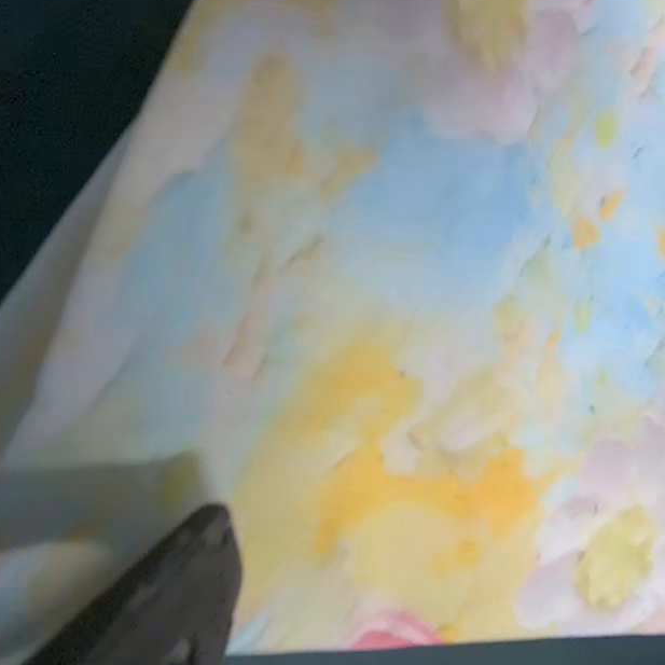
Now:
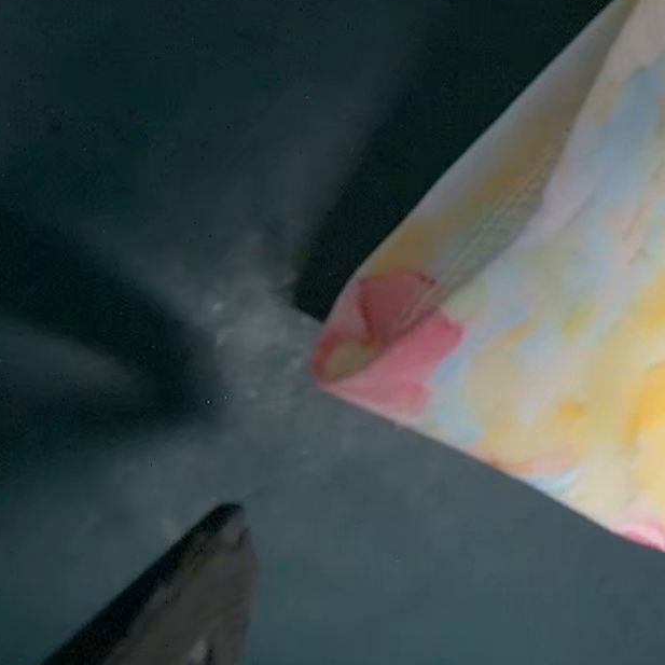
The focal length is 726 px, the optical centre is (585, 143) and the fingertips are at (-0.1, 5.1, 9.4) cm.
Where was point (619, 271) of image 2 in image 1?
[233, 396]
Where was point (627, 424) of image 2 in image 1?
[320, 534]
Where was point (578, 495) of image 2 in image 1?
[277, 636]
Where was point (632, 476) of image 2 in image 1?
[347, 582]
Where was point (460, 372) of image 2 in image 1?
[15, 598]
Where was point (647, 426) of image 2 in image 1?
[350, 525]
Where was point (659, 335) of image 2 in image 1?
[332, 431]
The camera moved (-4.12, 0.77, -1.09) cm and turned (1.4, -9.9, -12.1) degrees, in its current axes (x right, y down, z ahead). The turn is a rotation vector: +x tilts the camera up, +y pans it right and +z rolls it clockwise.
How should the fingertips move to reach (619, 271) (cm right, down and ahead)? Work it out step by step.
Same point in image 1: (233, 396)
Lens distortion: small
Without the rotation = (233, 396) rotated by (-1.4, 9.9, 12.1) degrees = (332, 335)
Shift in x = 332 − 619 = -287 px
Pixels from centre = 332 − 585 = -253 px
Depth = (focal length × move right − pixels from centre × move ahead) / shift = (726 × (-4.12) − (-253) × (-1.09)) / (-287) = (-2991.12 − 275.77) / (-287) = -3266.89 / (-287) = 11.4 cm
Right of the camera = (x − centre x) × depth / focal length = (619 − 585) × 11.4 / 726 = 0.5 cm
Down from the camera = (y − centre y) × depth / focal length = (271 − 143) × 11.4 / 726 = 2.0 cm
Offset = (right, down, depth) − fingertips = (0.5, 2.0, 11.4) − (-0.1, 5.1, 9.4) = (0.6, -3.1, 2.0) cm
If I closed now, would that point be between the fingertips? no
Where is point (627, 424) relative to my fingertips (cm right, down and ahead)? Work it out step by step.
Same point in image 1: (320, 534)
Lens distortion: small
Without the rotation = (320, 534) rotated by (-1.4, 9.9, 12.1) degrees = (379, 486)
Shift in x = 379 − 627 = -248 px
Pixels from centre = 379 − 585 = -206 px
Depth = (focal length × move right − pixels from centre × move ahead) / shift = (726 × (-4.12) − (-206) × (-1.09)) / (-248) = (-2991.12 − 224.54) / (-248) = -3215.66 / (-248) = 13.0 cm
Right of the camera ≈ 0.8 cm
Down from the camera ≈ 4.7 cm
Offset = (right, down, depth) − fingertips = (0.8, 4.7, 13.0) − (-0.1, 5.1, 9.4) = (0.9, -0.4, 3.6) cm
If I closed now, would that point be between the fingertips? no
